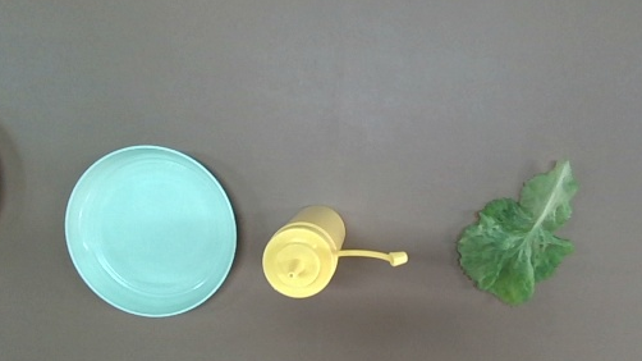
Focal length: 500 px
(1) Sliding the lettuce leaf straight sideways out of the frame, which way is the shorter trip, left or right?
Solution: right
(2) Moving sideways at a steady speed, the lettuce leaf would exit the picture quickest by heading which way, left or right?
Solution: right
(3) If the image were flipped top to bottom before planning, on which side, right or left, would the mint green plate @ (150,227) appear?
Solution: left
